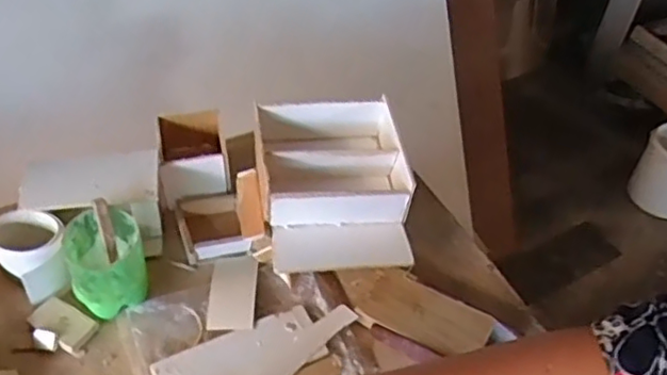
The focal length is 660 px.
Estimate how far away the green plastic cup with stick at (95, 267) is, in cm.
52.2
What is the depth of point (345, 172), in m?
0.56
